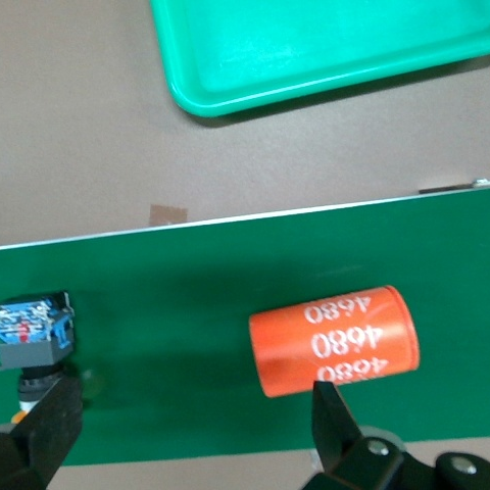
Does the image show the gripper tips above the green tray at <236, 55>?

no

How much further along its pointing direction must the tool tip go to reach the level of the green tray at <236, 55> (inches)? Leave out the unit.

5.8

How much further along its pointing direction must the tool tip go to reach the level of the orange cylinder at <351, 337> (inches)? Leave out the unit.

1.4

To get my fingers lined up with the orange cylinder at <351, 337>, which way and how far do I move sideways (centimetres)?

right 7.5

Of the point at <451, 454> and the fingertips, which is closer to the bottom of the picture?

the point at <451, 454>

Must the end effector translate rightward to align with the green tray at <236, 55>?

yes

